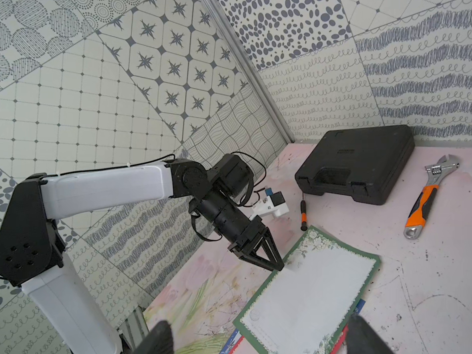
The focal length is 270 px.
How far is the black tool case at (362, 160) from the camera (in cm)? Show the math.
Physical size ≈ 22.4 cm
Edges: (312, 152), (403, 167)
Size in pixels = sqrt((403 - 312)^2 + (167 - 152)^2) = 92 px
Depth = focal length * physical size / size in pixels = 270 * 22.4 / 92 = 65.7 cm
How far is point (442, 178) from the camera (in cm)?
52.0
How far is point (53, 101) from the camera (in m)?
0.635
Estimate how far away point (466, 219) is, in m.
0.446
